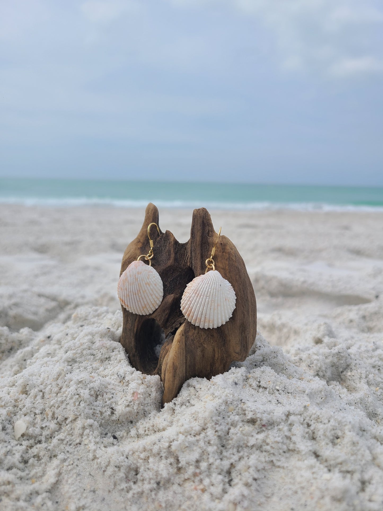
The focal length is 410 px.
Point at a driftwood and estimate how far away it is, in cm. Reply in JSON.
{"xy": [169, 315], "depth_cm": 22.2}
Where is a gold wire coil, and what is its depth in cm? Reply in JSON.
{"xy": [210, 259], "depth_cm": 21.1}
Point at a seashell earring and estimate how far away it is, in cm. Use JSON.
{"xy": [208, 297], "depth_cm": 19.4}
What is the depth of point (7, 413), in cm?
19.5
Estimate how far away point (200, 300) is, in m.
0.196
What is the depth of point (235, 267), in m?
0.206
